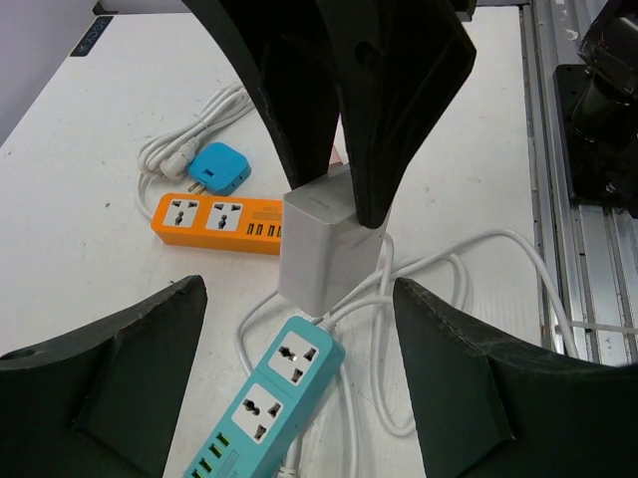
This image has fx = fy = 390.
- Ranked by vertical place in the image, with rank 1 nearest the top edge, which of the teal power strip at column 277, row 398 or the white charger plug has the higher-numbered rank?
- the teal power strip
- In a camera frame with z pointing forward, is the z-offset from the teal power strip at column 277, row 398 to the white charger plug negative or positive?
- negative
